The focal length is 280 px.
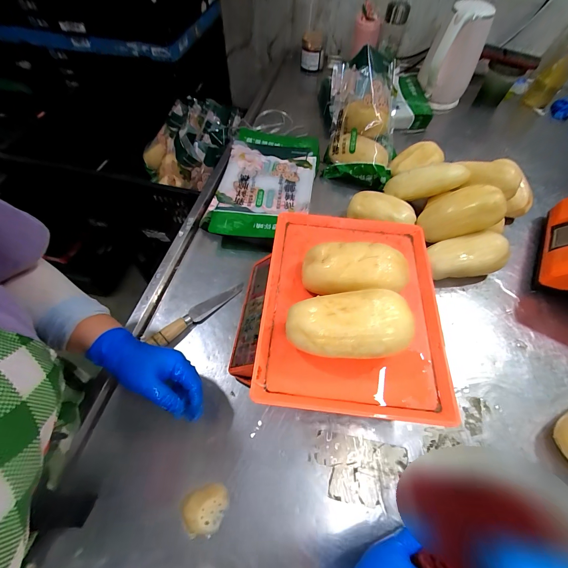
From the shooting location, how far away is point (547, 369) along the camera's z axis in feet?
1.563

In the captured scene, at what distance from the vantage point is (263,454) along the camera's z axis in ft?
1.324

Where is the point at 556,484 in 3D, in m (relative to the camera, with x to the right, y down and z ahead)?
(0.376, 0.277, 0.388)

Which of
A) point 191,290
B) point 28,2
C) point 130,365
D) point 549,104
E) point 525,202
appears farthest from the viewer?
point 549,104

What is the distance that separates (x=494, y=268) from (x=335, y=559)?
533 mm

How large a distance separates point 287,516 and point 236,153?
0.717m

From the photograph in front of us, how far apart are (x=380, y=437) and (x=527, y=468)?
0.207 meters

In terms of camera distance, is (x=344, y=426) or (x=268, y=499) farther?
(x=344, y=426)

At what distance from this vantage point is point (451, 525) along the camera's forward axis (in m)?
0.352

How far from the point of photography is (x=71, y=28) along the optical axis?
806 mm

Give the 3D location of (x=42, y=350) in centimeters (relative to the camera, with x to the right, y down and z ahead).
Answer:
(-20.6, 5.7, 24.0)

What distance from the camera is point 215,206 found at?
1.959ft

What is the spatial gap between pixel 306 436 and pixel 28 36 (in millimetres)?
1318

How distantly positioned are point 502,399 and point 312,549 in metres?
0.360

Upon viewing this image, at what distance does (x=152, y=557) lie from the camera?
344 mm

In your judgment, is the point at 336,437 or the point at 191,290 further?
the point at 191,290

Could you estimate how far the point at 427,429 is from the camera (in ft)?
1.384

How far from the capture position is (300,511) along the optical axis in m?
0.368

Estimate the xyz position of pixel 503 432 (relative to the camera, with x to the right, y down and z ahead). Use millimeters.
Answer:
(331, 224, 423)

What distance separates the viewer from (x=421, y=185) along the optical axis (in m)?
0.602

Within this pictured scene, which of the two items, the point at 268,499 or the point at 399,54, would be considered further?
the point at 399,54

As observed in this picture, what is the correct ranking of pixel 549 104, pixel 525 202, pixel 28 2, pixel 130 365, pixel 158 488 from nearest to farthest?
pixel 130 365 < pixel 158 488 < pixel 525 202 < pixel 28 2 < pixel 549 104

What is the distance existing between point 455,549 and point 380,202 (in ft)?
1.810
